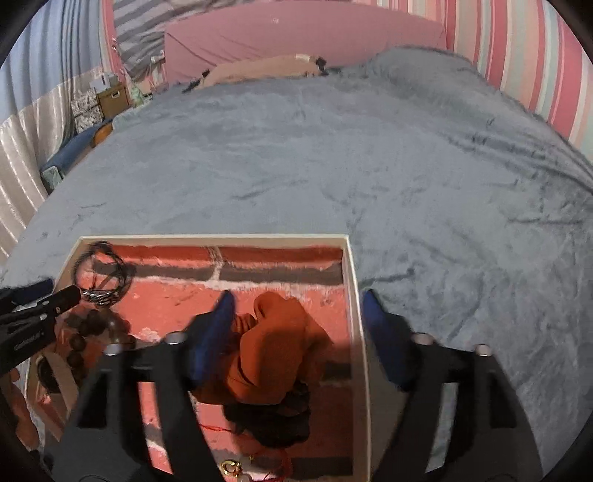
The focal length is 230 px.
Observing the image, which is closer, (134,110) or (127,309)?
(127,309)

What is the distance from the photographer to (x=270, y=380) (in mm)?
92

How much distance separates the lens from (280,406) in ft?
0.38

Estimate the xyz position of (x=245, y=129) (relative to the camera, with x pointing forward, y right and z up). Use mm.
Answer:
(441, -108, 226)

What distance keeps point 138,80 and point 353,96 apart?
176.7cm

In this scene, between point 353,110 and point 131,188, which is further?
point 353,110

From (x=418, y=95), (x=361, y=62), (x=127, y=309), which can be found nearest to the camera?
(x=127, y=309)

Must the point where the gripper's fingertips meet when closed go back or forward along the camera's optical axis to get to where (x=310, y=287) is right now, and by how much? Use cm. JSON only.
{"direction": "forward", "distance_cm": 6.1}

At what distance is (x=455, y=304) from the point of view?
0.17m

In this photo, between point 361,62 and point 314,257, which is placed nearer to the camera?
point 314,257

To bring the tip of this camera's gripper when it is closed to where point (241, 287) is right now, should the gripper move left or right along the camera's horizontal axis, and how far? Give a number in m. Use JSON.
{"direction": "left", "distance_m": 0.049}

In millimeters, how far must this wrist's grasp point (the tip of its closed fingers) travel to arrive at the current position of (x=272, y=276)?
74

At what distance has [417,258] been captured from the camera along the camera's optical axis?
20.7 cm

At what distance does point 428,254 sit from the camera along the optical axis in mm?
210

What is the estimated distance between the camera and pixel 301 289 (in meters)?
0.19

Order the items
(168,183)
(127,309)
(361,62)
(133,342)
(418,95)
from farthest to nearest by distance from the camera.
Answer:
(361,62) → (418,95) → (168,183) → (127,309) → (133,342)

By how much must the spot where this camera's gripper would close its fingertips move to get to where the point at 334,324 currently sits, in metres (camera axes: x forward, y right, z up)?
(0.037, 0.028, -0.032)

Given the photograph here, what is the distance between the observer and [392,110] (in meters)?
0.54

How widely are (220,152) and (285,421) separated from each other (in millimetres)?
396

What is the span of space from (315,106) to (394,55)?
884 millimetres

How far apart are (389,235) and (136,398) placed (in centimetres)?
24.5

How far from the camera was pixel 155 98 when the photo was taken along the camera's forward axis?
95.8cm

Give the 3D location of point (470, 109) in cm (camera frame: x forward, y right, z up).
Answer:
(40.4, 45.9, 33.3)

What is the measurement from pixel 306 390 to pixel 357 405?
0.118 feet

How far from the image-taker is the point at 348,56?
1.08m

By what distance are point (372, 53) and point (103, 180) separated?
153.2cm

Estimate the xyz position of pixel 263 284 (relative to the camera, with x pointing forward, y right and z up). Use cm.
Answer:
(19.4, -2.8, -4.2)
